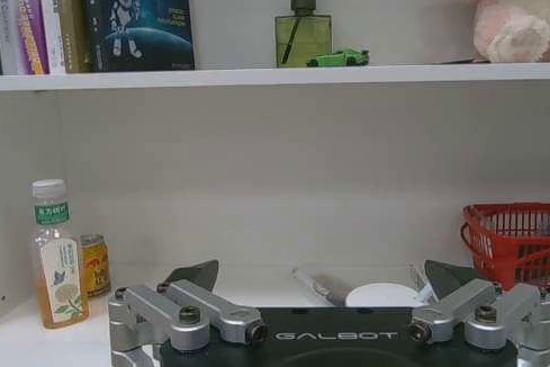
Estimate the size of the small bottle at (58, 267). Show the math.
True size: about 20.7 cm
Endpoints: (46, 180), (67, 326)
Size in the image = sqrt((67 - 46)^2 + (326 - 180)^2) = 148 px
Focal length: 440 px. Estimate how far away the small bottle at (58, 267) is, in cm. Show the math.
Depth = focal length * true size / size in the image = 440 * 20.7 / 148 = 61.5 cm
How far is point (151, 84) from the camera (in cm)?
37.8
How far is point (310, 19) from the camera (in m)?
0.696
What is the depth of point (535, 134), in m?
0.751
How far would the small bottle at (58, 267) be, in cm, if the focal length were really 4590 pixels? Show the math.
Depth = focal length * true size / size in the image = 4590 * 20.7 / 148 = 642.0 cm
